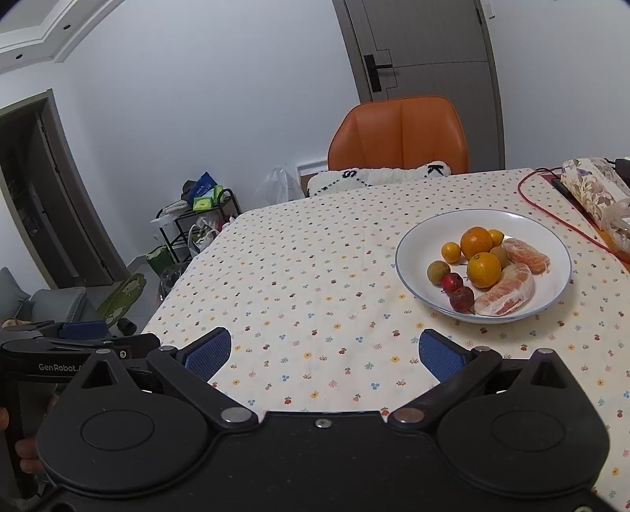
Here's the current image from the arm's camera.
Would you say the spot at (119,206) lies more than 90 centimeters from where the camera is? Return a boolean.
True
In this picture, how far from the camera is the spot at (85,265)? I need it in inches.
Somewhere near 93.1 inches.
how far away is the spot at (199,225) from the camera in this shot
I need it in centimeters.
Close to 200.6 centimeters.
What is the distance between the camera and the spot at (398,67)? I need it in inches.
It's about 55.6 inches away.
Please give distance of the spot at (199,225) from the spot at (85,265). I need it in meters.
Somewhere around 1.682 meters.
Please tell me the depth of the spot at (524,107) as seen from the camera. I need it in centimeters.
Depth: 111.3 centimeters.
